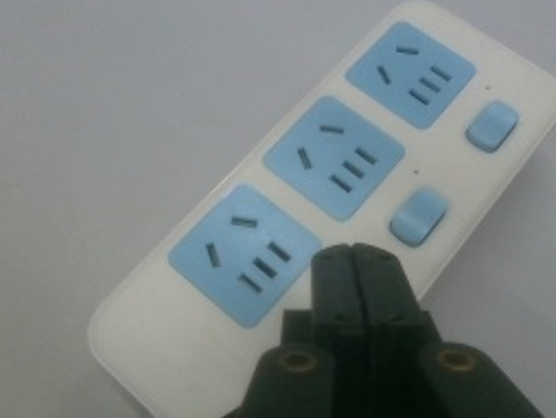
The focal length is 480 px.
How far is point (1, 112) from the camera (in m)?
0.190
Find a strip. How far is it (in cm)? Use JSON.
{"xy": [327, 195], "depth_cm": 14.8}
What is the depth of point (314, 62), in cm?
20.0
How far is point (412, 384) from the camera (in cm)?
7.6
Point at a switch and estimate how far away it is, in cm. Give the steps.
Position in the image: (419, 215)
Opposite edges: (403, 204), (433, 229)
Span in pixels = √((433 - 403)² + (229 - 204)²) = 39 px
Real span ≈ 1.2 cm
Depth = focal length × real span / span in pixels = 480 × 1.2 / 39 = 14.8 cm
